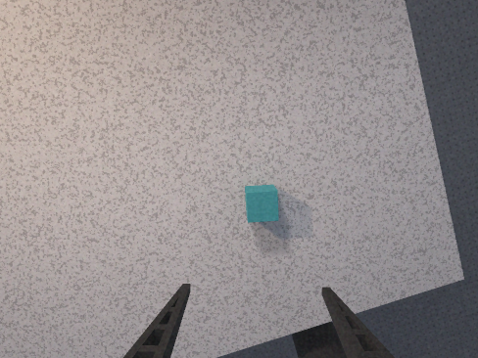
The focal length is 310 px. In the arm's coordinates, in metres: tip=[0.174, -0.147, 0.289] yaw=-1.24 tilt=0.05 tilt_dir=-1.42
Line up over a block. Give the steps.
Block: at (262, 203)
Going straight down, the gripper lands at: (239, 185)
Offset right in the image ≈ 0.028 m
Offset up in the image ≈ -0.016 m
Image right, in the arm's axes = (cos(yaw), sin(yaw)) = (cos(-1.24), sin(-1.24)) = (0.325, -0.946)
Image up, in the arm's axes = (-sin(yaw), cos(yaw)) = (0.946, 0.325)
Move = offset right · image right + offset up · image up = 0.028 · (0.325, -0.946) + (-0.016) · (0.946, 0.325) = (-0.006, -0.032) m
Target = tip + move = (0.174, -0.147) + (-0.006, -0.032) = (0.168, -0.179) m
Length of the move = √((-0.006)² + (-0.032)²) = 0.033 m
Lined up before the move (within 0.02 m)? 0.033 ≥ 0.02, so no
